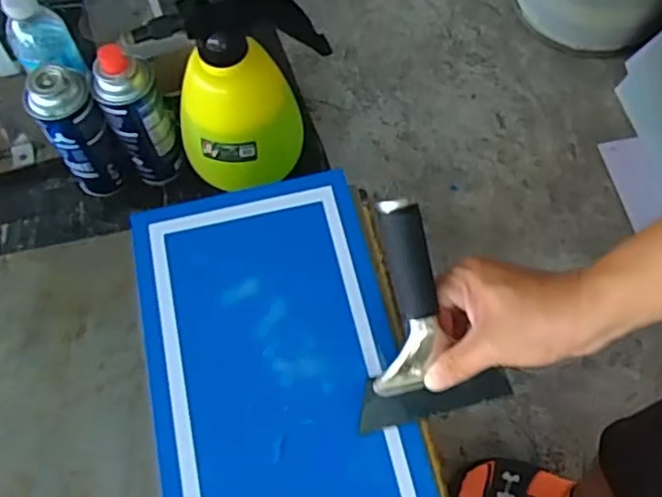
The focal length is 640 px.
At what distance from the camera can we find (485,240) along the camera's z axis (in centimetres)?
139.2

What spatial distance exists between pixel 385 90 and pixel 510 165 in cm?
35.3

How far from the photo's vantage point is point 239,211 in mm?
578

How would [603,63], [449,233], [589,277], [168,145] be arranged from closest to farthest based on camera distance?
[589,277], [168,145], [449,233], [603,63]

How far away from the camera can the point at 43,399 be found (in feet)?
1.708

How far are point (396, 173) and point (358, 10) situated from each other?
0.496 m

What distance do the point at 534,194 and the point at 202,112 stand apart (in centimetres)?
98.0

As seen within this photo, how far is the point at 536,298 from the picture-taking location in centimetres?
41.7

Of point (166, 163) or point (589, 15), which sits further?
point (589, 15)

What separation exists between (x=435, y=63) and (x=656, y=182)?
1.933 ft

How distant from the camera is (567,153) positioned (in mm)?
1482

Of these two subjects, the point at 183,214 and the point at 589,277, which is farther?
the point at 183,214

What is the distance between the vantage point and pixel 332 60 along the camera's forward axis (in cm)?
158.3

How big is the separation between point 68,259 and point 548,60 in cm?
136.9

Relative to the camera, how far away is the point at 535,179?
4.796ft

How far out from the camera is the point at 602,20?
1.511 m

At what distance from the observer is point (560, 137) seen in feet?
4.922

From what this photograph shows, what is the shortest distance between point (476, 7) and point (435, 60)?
0.181m

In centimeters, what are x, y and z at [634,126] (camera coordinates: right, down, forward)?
(69.6, -28.1, 146.9)

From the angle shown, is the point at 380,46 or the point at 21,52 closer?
the point at 21,52

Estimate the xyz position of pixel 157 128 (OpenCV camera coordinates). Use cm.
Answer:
(-19.6, -13.5, 72.3)

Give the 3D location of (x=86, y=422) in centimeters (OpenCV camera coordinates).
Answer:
(-19.5, 13.9, 51.0)

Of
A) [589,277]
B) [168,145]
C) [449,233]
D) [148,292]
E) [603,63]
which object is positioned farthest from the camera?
[603,63]
